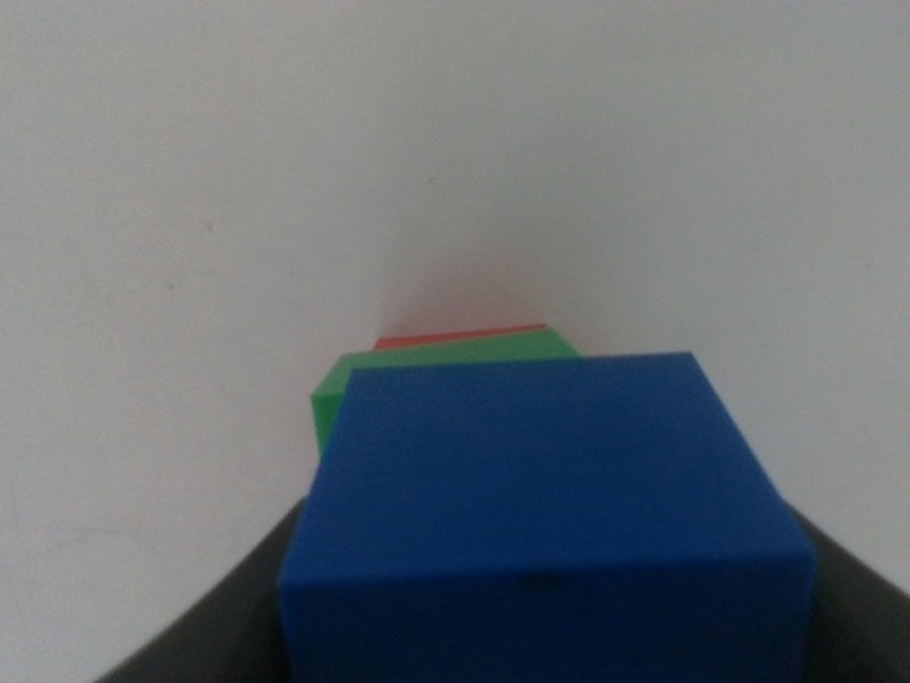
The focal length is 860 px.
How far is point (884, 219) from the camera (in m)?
0.257
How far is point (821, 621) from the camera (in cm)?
8.6
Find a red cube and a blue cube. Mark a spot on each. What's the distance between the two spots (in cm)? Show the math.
Red cube: at (397, 342), depth: about 24.5 cm
Blue cube: at (546, 513), depth: about 9.8 cm
Offset in the image plane: about 4.2 cm
Depth offset = 24.5 - 9.8 = 14.7 cm
Total distance = sqrt(offset in the image plane^2 + depth offset^2) = sqrt(4.2^2 + 14.7^2) = 15.3 cm
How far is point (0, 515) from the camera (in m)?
0.239
